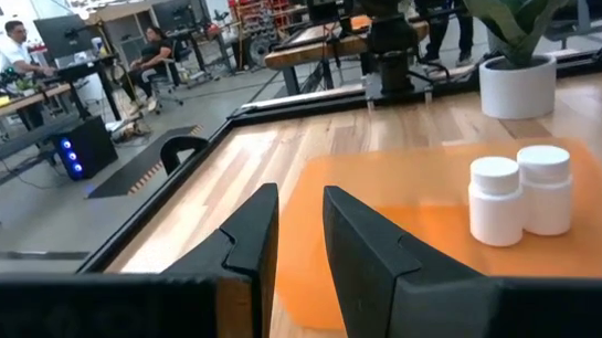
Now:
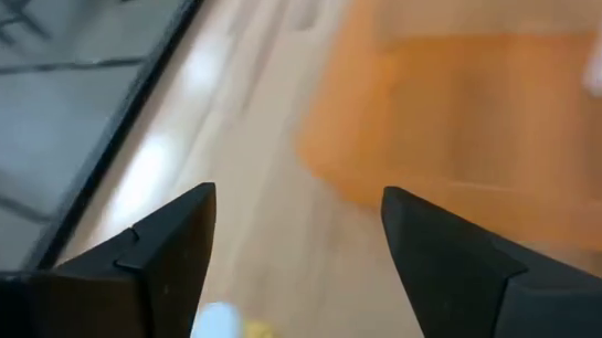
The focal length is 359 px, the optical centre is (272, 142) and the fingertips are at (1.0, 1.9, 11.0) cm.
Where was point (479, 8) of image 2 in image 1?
[393, 186]
